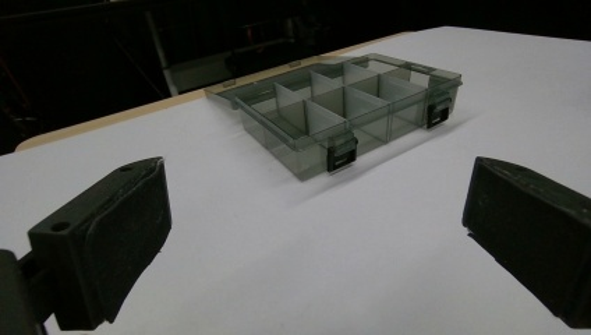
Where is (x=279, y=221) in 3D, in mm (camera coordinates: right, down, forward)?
(-12, 38, 218)

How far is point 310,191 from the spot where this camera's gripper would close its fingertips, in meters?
0.132

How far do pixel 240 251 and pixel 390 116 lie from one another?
0.566ft

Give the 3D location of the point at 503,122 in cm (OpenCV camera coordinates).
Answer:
(20.8, -4.5, 30.0)

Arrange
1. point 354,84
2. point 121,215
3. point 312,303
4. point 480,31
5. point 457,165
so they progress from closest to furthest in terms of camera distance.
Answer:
point 121,215
point 312,303
point 457,165
point 354,84
point 480,31

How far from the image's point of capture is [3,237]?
0.765 feet

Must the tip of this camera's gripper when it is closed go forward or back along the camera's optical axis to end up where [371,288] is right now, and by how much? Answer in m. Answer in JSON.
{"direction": "forward", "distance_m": 0.057}

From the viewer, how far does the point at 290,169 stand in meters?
0.263

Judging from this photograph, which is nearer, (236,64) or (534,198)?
(534,198)

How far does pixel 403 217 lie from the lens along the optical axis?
0.210 m

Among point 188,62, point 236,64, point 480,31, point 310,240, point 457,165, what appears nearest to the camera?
point 310,240

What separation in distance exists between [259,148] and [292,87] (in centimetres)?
9.6

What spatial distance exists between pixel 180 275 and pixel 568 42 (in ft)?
2.105

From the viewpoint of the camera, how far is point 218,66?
5.337 ft

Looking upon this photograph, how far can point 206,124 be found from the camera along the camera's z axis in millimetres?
364

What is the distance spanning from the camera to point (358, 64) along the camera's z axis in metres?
0.401

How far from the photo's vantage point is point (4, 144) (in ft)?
4.389

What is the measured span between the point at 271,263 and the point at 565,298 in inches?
5.86

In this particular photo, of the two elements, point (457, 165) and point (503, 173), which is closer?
point (503, 173)

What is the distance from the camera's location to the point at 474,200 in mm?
88

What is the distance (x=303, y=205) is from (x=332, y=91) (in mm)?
133

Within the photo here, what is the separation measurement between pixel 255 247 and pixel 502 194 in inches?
6.03

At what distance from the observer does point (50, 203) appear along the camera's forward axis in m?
0.264

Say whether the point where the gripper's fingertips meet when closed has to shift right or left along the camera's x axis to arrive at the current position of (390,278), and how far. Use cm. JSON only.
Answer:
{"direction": "right", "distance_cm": 4.4}

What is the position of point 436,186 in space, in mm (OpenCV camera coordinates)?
(109, 14, 232)

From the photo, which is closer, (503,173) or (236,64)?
(503,173)

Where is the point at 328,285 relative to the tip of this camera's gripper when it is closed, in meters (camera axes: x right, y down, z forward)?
(0.009, 0.065, 0.061)
